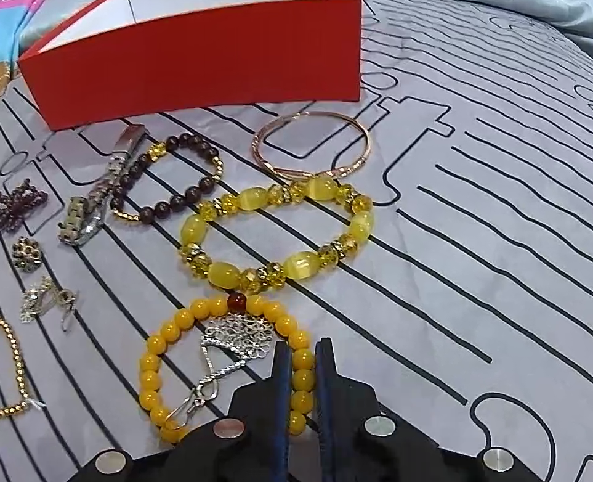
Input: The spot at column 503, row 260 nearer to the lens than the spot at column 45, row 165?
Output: Yes
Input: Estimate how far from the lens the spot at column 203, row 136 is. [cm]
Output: About 20.9 cm
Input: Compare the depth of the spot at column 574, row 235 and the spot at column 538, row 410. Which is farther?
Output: The spot at column 574, row 235
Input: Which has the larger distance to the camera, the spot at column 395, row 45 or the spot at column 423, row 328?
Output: The spot at column 395, row 45
